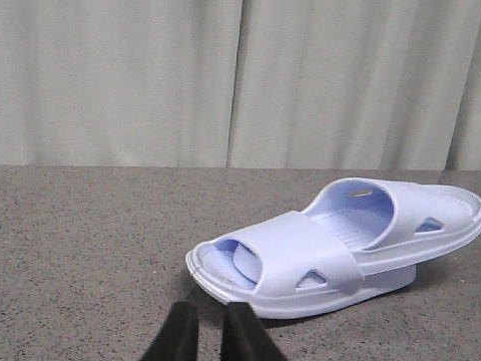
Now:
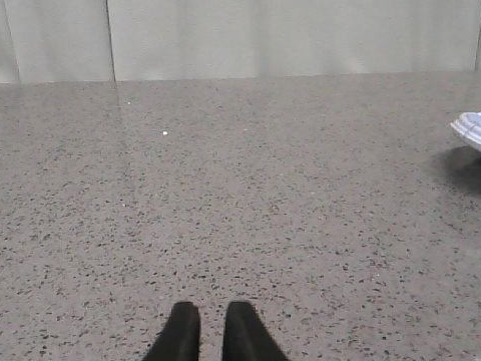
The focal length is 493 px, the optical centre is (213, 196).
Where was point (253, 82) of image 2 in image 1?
[24, 172]
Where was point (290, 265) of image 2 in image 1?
out of view
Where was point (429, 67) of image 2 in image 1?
[190, 163]
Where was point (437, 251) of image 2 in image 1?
out of view
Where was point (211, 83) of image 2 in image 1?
out of view
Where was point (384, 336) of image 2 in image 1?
out of view
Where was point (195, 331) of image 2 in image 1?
on the gripper
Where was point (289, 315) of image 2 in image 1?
out of view
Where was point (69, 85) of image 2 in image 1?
out of view
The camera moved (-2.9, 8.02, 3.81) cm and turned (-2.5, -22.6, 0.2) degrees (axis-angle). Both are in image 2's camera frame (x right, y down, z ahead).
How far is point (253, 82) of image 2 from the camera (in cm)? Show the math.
In image 1: (24, 172)
Lens distortion: small
With the camera's turn undone = (24, 172) rotated by (2.5, 22.6, -0.2) degrees = (227, 153)
Shift in y = 153 - 82 = 71 px
Pixels from centre = 153 - 196 = -43 px
Depth = (focal length × move down - pixels from centre × move ahead) / shift = (493 × 8.02 - (-43) × 3.81) / 71 = (3953.86 - (-163.83)) / 71 = 4117.69 / 71 = 58.0 cm
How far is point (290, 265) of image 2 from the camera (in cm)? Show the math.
In image 1: out of view, so can't triangulate
Depth ≈ 26.0 cm
